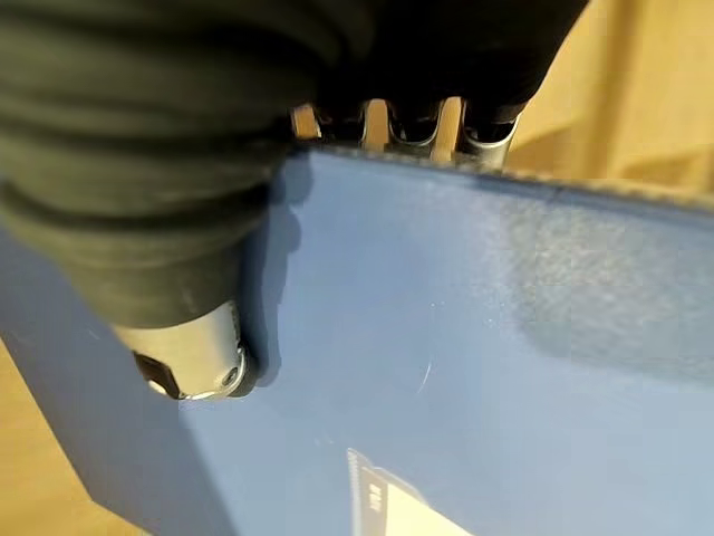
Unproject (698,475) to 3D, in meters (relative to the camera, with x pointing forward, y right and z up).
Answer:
(0.065, 0.069, -0.036)

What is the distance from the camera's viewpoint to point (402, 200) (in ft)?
0.209

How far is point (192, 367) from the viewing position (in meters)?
0.081

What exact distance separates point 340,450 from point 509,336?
0.065 metres

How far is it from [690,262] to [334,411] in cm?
8.3

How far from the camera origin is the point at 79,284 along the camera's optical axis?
0.202 feet

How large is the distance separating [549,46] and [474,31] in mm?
17

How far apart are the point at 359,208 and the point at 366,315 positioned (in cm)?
2.5

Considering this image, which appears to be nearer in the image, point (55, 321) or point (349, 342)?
point (349, 342)

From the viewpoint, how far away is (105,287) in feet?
0.198

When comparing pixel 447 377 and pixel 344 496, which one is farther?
pixel 344 496

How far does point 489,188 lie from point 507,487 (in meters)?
0.075

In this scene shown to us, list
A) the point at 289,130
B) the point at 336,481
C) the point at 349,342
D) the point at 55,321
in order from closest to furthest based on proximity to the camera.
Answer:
the point at 289,130 → the point at 349,342 → the point at 336,481 → the point at 55,321

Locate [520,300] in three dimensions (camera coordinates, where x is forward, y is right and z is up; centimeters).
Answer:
(6.3, 3.3, -0.3)

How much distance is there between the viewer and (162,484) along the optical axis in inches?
6.58

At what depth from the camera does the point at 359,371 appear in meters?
0.090

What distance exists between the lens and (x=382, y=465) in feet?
0.339

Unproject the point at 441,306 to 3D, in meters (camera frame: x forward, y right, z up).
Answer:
(0.071, 0.021, -0.004)

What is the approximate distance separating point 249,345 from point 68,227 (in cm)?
5.7

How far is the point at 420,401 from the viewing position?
86 millimetres

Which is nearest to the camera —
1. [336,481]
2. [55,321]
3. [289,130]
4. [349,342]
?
[289,130]

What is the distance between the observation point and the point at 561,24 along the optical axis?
62 mm

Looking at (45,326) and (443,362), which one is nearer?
(443,362)
